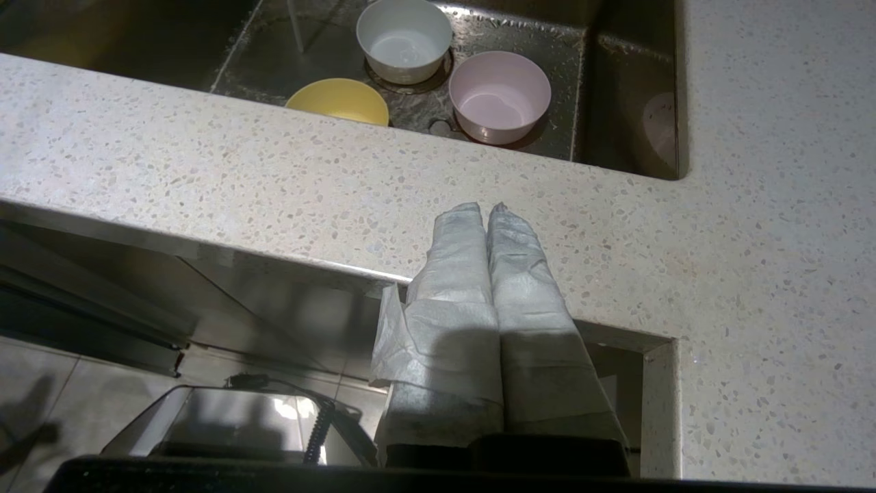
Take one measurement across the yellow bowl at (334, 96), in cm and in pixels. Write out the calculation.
Physical size ≈ 10.7 cm
Endpoints: (299, 90), (387, 106)
Size in pixels = √((387 - 299)² + (106 - 90)²) = 89 px
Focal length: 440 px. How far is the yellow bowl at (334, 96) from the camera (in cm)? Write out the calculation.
Depth = focal length × physical size / size in pixels = 440 × 10.7 / 89 = 52.9 cm
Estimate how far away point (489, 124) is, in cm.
55.2
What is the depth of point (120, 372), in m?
1.01
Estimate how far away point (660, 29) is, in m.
0.37
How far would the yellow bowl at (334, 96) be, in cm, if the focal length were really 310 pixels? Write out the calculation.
Depth = focal length × physical size / size in pixels = 310 × 10.7 / 89 = 37.3 cm
